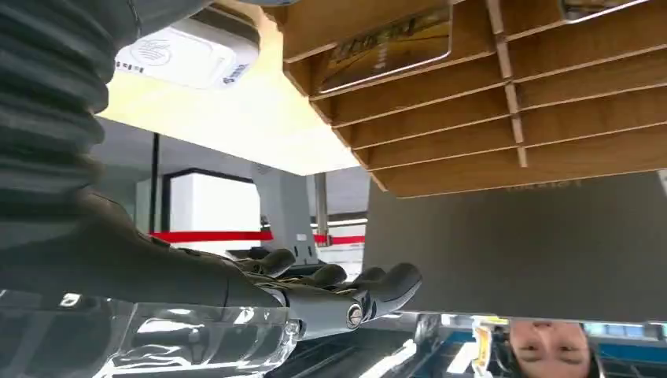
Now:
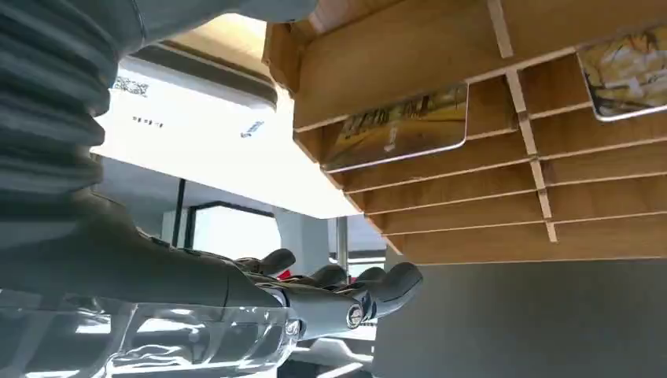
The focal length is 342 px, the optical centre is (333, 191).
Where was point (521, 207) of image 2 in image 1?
[496, 134]
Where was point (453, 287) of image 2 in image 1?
[432, 224]
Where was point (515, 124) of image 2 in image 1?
[492, 46]
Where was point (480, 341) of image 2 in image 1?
[457, 269]
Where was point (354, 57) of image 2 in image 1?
out of view
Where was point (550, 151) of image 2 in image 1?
[523, 74]
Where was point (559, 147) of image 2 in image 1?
[531, 69]
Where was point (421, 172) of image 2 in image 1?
[406, 101]
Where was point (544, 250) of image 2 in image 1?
[516, 176]
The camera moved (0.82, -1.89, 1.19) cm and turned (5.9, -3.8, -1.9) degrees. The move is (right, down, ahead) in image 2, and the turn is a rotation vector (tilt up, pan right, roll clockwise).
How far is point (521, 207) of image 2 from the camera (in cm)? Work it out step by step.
In image 1: (496, 134)
Lens distortion: small
With the camera's turn undone = (496, 134) rotated by (-5.9, 3.8, 1.9) degrees = (524, 174)
Parallax in y = 174 - 207 = -33 px
Pixels from centre = 174 - 191 = -17 px
Depth = (focal length * move down - pixels from centre * move ahead) / parallax = (342 * (-1.89) - (-17) * 1.19) / (-33) = (-646.38 - (-20.23)) / (-33) = -626.15 / (-33) = 19.0 cm
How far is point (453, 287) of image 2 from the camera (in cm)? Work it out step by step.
In image 1: (432, 224)
Lens distortion: small
With the camera's turn undone = (432, 224) rotated by (-5.9, 3.8, 1.9) degrees = (457, 265)
Parallax in y = 265 - 287 = -22 px
Pixels from centre = 265 - 191 = 74 px
Depth = (focal length * move down - pixels from centre * move ahead) / parallax = (342 * (-1.89) - 74 * 1.19) / (-22) = (-646.38 - 88.06) / (-22) = -734.44 / (-22) = 33.4 cm
